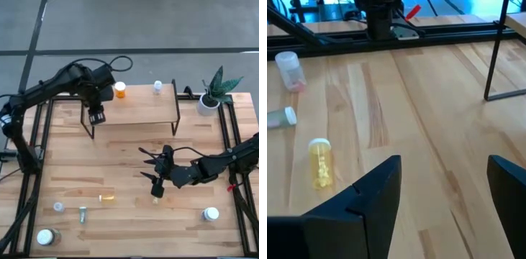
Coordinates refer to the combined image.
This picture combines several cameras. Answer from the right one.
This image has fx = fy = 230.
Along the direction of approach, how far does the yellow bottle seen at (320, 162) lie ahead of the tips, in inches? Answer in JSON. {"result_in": 6.5}
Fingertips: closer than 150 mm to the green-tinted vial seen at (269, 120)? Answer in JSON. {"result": false}
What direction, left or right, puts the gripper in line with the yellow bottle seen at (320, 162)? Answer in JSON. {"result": "left"}
